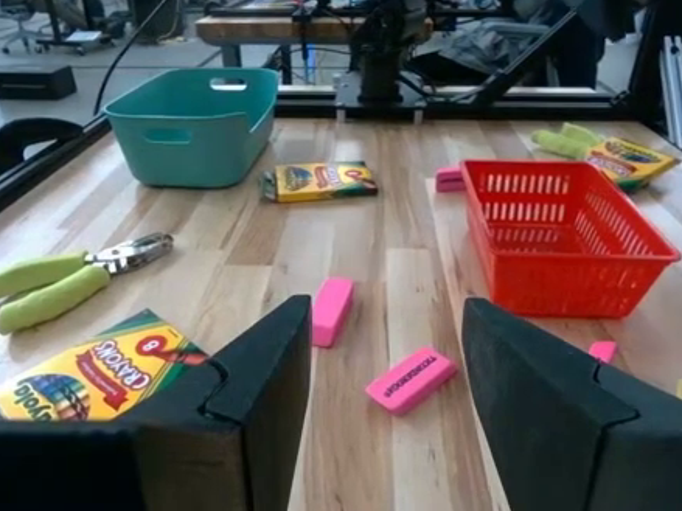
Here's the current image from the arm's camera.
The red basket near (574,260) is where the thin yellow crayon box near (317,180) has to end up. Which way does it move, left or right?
Right.

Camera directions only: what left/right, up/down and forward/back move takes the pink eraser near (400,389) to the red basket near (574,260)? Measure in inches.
4.6 in right, 2.9 in up and 1.3 in forward.

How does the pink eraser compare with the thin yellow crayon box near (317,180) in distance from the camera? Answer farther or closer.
Closer.

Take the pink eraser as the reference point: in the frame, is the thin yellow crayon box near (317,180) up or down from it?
Up.

